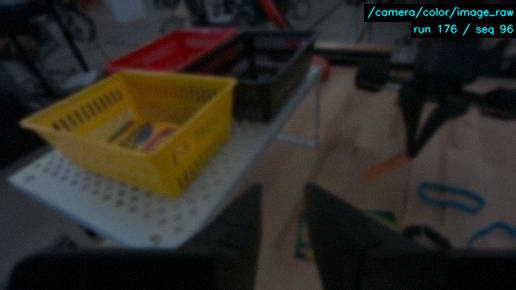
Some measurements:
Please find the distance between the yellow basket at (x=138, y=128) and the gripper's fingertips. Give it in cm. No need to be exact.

22 centimeters

